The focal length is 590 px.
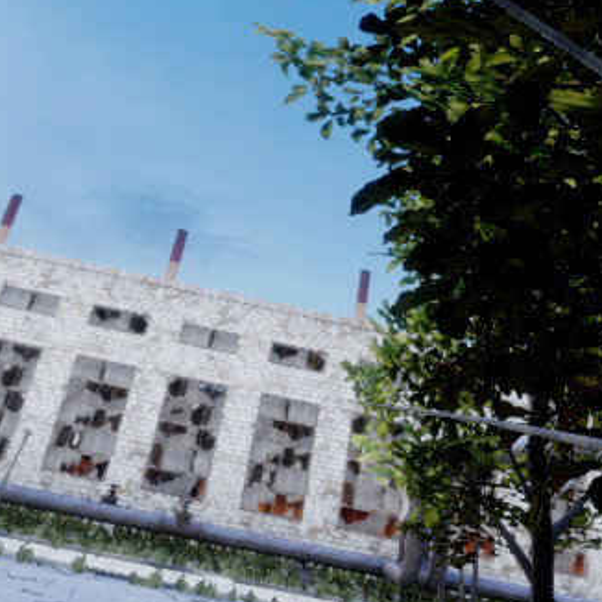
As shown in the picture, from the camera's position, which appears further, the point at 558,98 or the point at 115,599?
the point at 115,599

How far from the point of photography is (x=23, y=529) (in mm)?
21169

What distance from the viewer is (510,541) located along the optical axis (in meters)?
6.61

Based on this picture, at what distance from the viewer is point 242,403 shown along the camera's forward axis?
29.2 metres

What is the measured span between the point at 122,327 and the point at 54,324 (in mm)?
12398

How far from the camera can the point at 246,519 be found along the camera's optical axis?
92.2 feet

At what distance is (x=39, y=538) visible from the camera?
21047 millimetres

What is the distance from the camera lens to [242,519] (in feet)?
92.1

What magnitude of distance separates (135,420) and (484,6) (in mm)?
28433

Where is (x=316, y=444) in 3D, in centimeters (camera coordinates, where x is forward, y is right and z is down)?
(2930, 69, 645)

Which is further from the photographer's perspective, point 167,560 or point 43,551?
point 167,560

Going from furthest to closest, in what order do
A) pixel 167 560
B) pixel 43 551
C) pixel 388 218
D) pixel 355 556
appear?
pixel 355 556, pixel 167 560, pixel 43 551, pixel 388 218

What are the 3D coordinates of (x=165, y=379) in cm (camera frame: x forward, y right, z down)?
(2898, -654, 348)

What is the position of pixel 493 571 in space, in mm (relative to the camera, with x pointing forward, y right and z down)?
(29106, 8665, 11856)

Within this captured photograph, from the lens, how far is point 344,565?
2401 cm

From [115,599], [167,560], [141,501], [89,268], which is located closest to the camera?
[115,599]

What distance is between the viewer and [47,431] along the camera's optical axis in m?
27.7

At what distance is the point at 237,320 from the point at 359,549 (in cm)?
1171

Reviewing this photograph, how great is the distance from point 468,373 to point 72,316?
28.9 m

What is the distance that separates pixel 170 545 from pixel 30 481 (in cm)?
780

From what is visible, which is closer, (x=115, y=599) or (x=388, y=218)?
(x=388, y=218)

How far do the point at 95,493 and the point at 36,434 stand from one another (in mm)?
3776

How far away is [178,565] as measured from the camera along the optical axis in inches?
834
